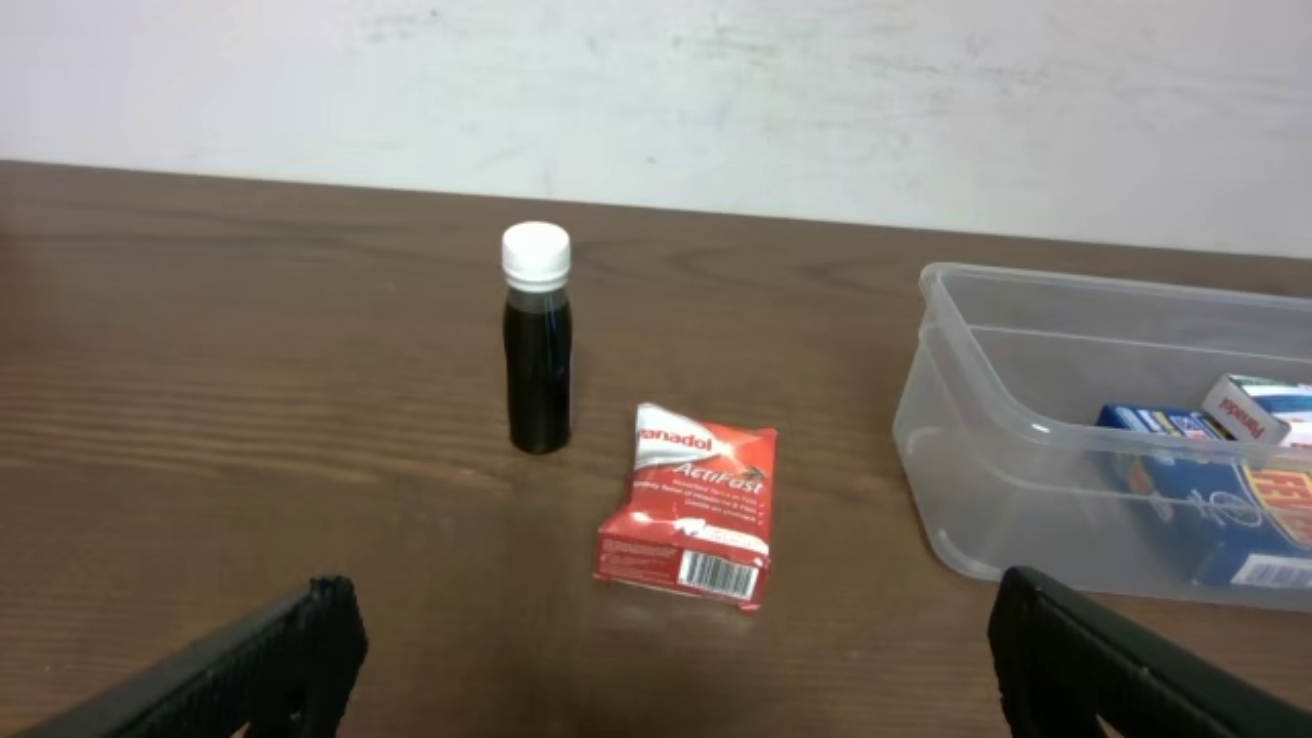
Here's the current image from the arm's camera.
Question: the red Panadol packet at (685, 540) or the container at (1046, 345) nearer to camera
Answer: The red Panadol packet.

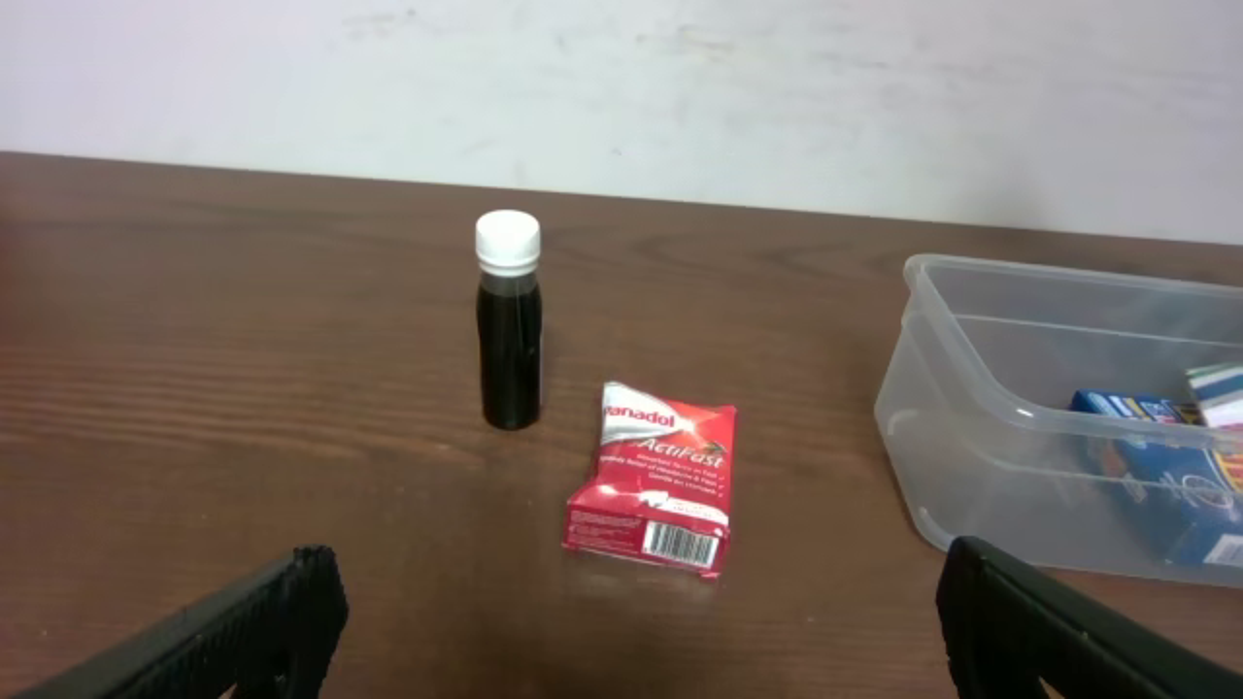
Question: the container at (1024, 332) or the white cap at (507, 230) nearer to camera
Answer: The white cap.

